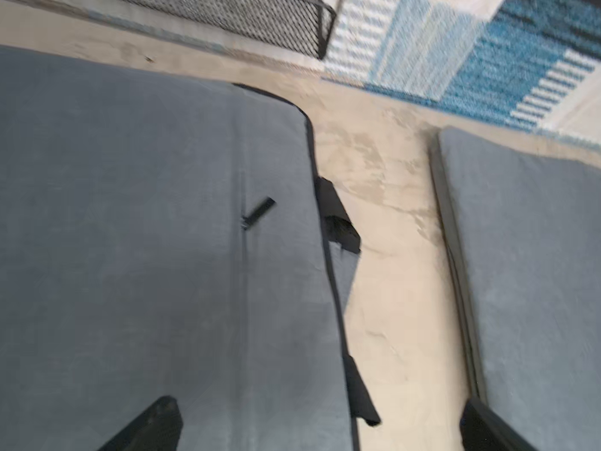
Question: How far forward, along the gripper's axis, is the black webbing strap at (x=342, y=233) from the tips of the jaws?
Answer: about 18.0 cm

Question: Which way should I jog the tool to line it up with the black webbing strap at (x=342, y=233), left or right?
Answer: right

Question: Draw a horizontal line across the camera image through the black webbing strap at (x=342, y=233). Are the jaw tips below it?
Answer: yes

